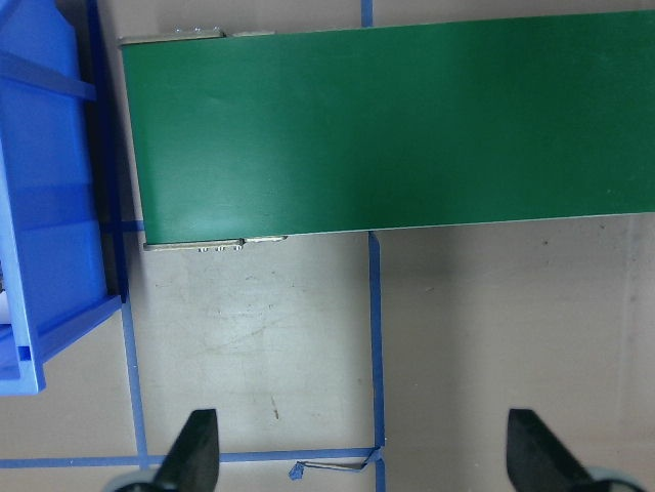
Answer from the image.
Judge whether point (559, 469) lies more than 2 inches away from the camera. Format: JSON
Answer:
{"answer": true}
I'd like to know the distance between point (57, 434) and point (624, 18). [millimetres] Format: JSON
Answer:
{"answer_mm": 619}
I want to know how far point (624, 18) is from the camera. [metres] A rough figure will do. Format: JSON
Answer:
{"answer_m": 0.35}
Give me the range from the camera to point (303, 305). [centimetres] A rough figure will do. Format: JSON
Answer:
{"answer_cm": 45}
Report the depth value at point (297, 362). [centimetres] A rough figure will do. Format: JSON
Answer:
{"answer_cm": 46}
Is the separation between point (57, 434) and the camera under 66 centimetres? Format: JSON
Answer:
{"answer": true}
